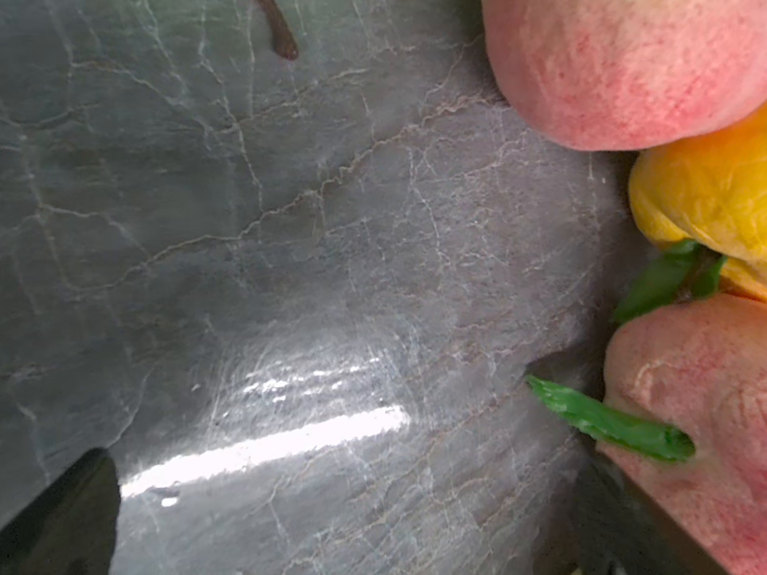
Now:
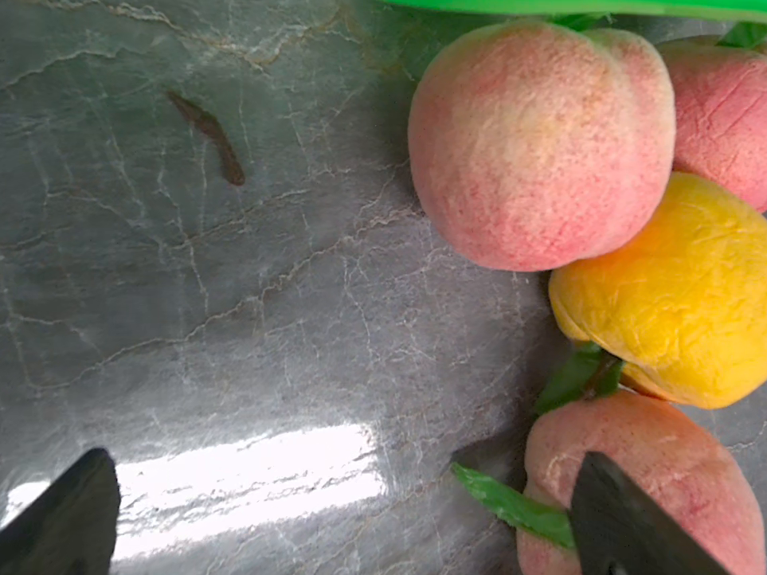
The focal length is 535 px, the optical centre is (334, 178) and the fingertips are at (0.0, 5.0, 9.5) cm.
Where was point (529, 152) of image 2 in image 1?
out of view
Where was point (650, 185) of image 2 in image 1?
out of view
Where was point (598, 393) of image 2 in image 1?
[695, 294]
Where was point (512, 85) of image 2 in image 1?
out of view
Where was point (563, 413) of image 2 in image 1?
[652, 319]
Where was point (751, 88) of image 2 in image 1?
out of view
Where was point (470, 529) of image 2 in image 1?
[545, 444]
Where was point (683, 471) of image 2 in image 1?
out of view
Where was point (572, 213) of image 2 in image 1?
[706, 64]
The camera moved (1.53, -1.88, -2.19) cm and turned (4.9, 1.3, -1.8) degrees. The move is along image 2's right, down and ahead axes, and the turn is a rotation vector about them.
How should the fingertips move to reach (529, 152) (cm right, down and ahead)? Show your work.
Same point in image 1: out of view, so can't triangulate
Depth by eye ≈ 13.6 cm
Right of the camera = (x − centre x) × depth / focal length = (529 − 334) × 13.6 / 535 = 5.0 cm
Down from the camera = (y − centre y) × depth / focal length = (152 − 178) × 13.6 / 535 = -0.7 cm
Offset = (right, down, depth) − fingertips = (5.0, -0.7, 13.6) − (0.0, 5.0, 9.5) = (5.0, -5.7, 4.1) cm
Would closing now pinch that exact spot? no
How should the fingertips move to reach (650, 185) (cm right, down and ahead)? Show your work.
Same point in image 1: out of view, so can't triangulate
Depth by eye ≈ 15.0 cm
Right of the camera = (x − centre x) × depth / focal length = (650 − 334) × 15.0 / 535 = 8.9 cm
Down from the camera = (y − centre y) × depth / focal length = (185 − 178) × 15.0 / 535 = 0.2 cm
Offset = (right, down, depth) − fingertips = (8.9, 0.2, 15.0) − (0.0, 5.0, 9.5) = (8.9, -4.8, 5.5) cm
Would closing now pinch that exact spot? no
